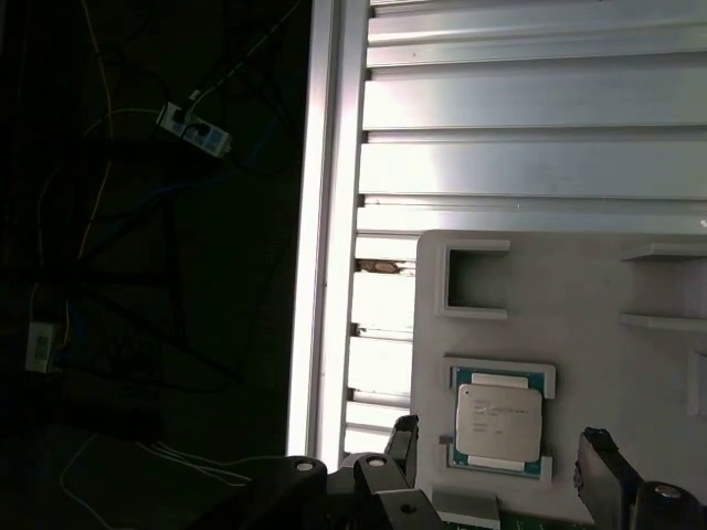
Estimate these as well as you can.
depth reading for the ribbed aluminium tabletop near (531, 167)	9.7 inches
pixel (431, 97) depth estimate	10.2 inches
pixel (306, 271) observed depth	10.7 inches
nearer the camera, pixel (219, 437) or the pale grey tray near (573, 276)	the pale grey tray near (573, 276)
viewer distance to the flat silver-grey square cpu near (498, 421)	9.1 inches
pixel (169, 420) z distance from camera	46.2 inches
